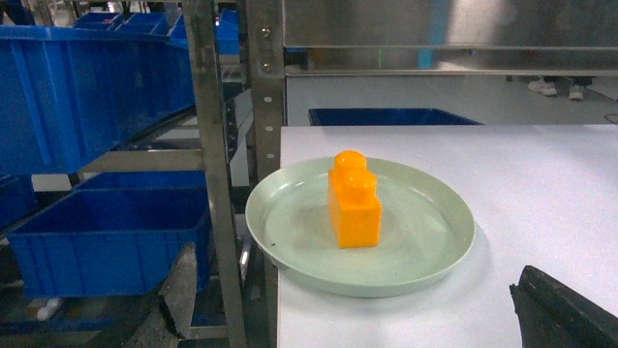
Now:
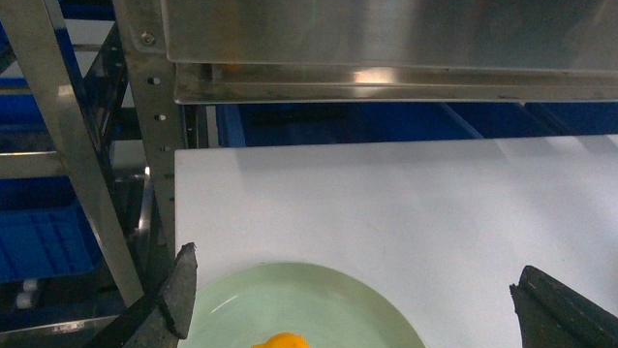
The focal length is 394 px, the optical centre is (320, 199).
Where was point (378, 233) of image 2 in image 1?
[427, 164]
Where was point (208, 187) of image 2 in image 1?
[303, 143]
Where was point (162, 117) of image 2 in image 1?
[270, 128]
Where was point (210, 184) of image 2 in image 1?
[305, 141]
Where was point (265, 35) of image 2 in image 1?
[341, 28]
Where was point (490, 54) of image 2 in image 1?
[498, 35]
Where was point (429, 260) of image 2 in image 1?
[469, 177]
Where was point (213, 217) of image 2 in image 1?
[307, 154]
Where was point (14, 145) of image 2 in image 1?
[175, 149]
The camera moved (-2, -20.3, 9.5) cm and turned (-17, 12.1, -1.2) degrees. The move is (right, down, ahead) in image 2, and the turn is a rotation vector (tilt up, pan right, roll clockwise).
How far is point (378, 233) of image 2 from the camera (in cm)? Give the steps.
Match in image 1: (427, 164)
Lens distortion: small
With the camera's turn undone = (427, 164) rotated by (17, -12.1, 1.2) degrees = (347, 44)
Disparity in y = 44 − 233 = -189 px
Pixels from centre = 44 − 199 = -155 px
Depth = (focal length × move down − pixels from centre × move ahead) ÷ disparity = (394 × (-20.3) − (-155) × 9.5) ÷ (-189) = (-7998.2 − (-1472.5)) ÷ (-189) = -6525.7 ÷ (-189) = 34.5 cm
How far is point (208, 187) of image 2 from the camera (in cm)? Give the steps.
Match in image 1: (303, 143)
Lens distortion: small
With the camera's turn undone = (303, 143) rotated by (17, -12.1, 1.2) degrees = (214, 8)
Disparity in y = 8 − 187 = -179 px
Pixels from centre = 8 − 199 = -191 px
Depth = (focal length × move down − pixels from centre × move ahead) ÷ disparity = (394 × (-20.3) − (-191) × 9.5) ÷ (-179) = (-7998.2 − (-1814.5)) ÷ (-179) = -6183.7 ÷ (-179) = 34.5 cm
